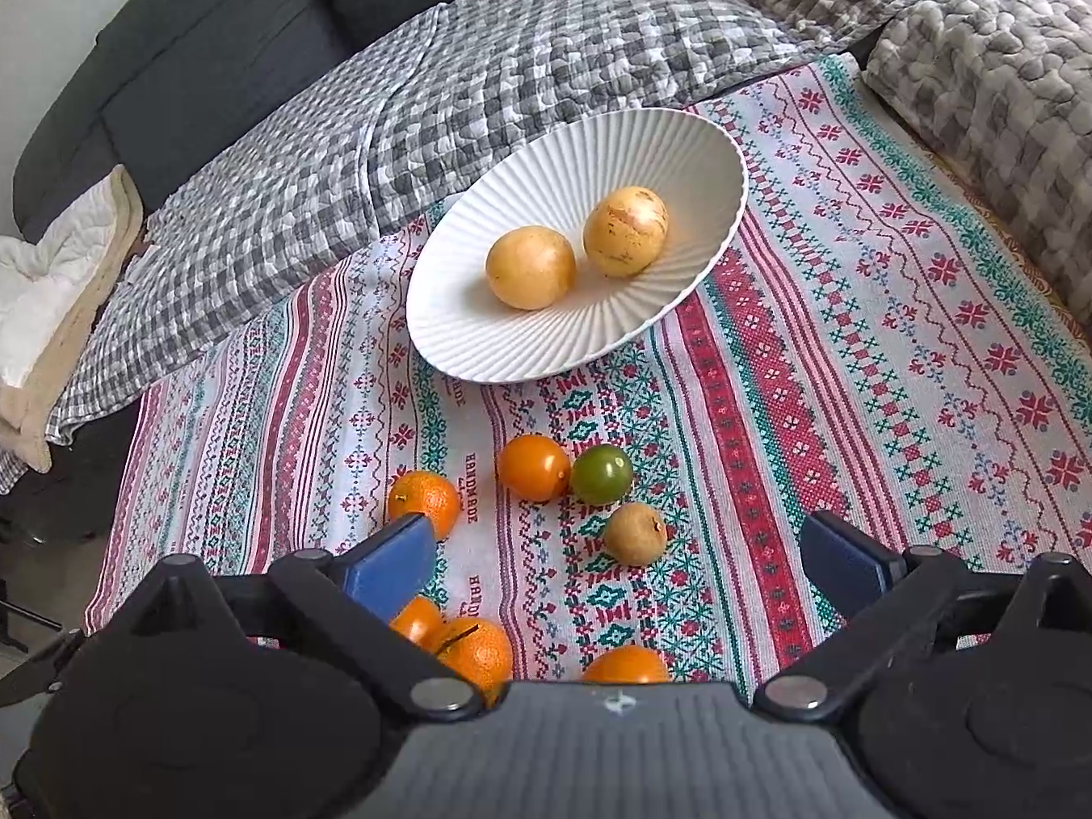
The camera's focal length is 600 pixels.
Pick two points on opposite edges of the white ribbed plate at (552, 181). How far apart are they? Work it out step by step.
True size ≈ 20.8 cm
Edges: (418, 350), (729, 138)
Size in pixels = √((729 − 418)² + (350 − 138)²) = 376 px
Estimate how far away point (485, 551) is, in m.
0.28
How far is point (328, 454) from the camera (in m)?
0.35
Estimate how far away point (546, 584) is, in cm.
25.3
